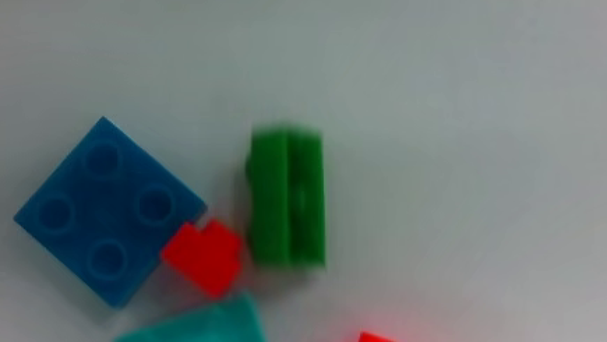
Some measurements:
### Judging by the image, how wide do you think the tiny red cube is (cm)?
about 1.6 centimetres

### Depth estimate for the blue four-stud square brick near (106, 208), please. Measure in cm.
about 18.7 centimetres

### Give me the range from the camera to the green narrow brick near (286, 197). Measure in cm.
about 18.2 centimetres

